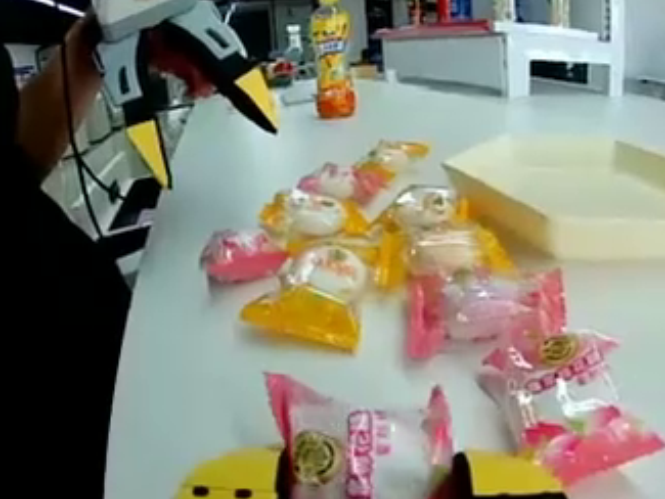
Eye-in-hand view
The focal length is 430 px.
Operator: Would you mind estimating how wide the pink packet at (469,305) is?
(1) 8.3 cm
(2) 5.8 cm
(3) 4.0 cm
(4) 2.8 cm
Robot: 4
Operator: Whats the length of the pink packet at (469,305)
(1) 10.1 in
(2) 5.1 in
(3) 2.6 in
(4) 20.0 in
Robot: 3
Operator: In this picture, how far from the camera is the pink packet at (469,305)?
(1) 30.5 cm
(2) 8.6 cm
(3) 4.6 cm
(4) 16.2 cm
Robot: 4
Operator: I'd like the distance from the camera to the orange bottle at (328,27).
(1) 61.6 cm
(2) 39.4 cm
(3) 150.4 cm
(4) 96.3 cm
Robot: 1
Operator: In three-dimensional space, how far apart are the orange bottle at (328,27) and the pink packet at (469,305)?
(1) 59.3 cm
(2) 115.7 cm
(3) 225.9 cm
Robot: 1
